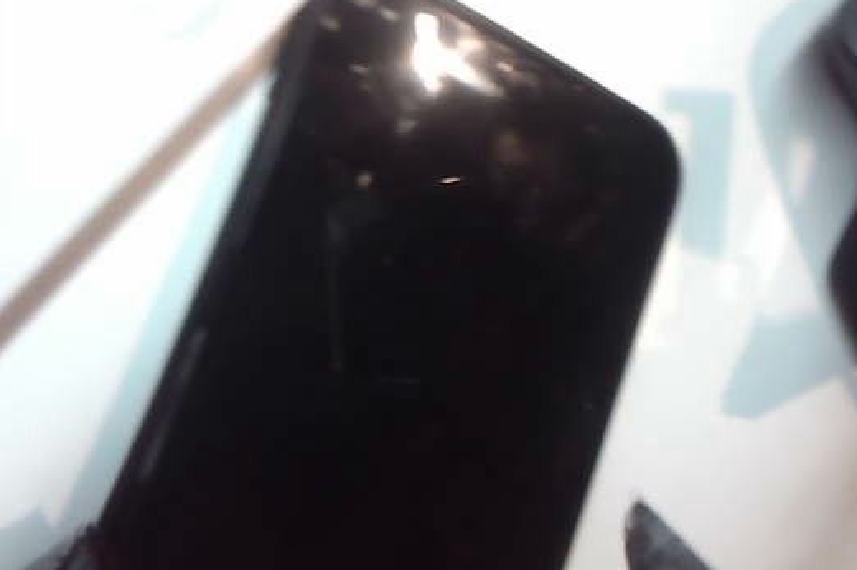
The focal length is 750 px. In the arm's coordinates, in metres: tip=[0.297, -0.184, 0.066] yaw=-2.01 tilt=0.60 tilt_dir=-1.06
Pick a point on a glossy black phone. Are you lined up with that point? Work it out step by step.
Glossy black phone: at (363, 455)
Where the gripper would land, going straight down: (306, 462)
Error right in the image ~ 0.010 m
Error up in the image ~ 0.000 m
Image right, in the arm's axes = (cos(yaw), sin(yaw)) = (cos(-2.01), sin(-2.01)) = (-0.425, -0.905)
Image up, in the arm's axes = (-sin(yaw), cos(yaw)) = (0.905, -0.425)
Move = error right * image right + error up * image up = 0.010 * (-0.425, -0.905) + 0.000 * (0.905, -0.425) = (-0.004, -0.009) m
New position = tip + move = (0.297, -0.184) + (-0.004, -0.009) = (0.293, -0.193) m
Distance to move = sqrt((-0.004)**2 + (-0.009)**2) = 0.010 m
Lined up (within 0.02 m)? 0.010 < 0.02, so yes
